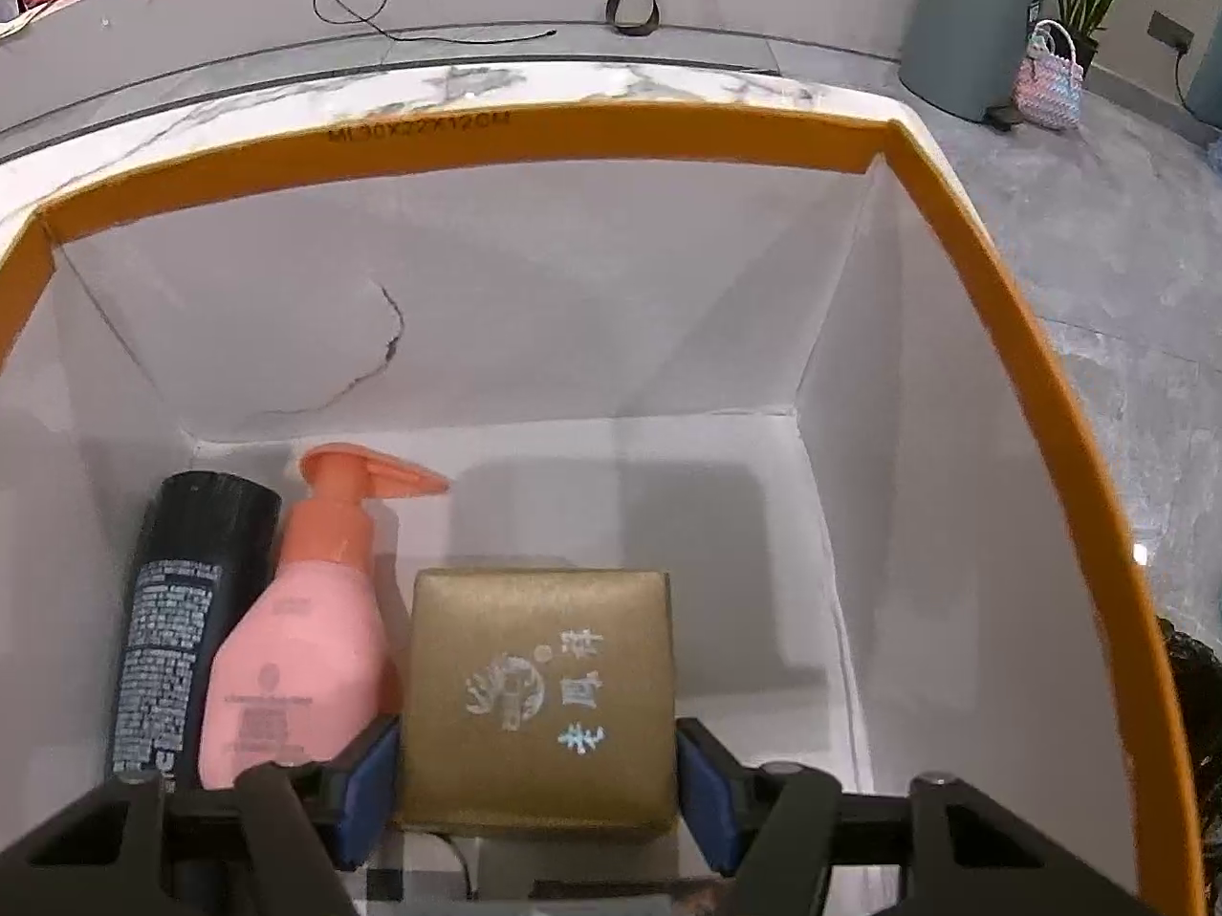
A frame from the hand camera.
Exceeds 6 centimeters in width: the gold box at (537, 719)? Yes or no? No.
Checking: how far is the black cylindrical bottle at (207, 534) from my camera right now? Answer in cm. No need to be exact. 18 centimeters.
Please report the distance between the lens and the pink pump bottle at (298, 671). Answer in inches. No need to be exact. 6 inches.
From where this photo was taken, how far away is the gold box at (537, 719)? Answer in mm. 127 millimeters.
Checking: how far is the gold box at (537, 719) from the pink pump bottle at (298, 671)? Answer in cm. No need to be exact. 6 centimeters.
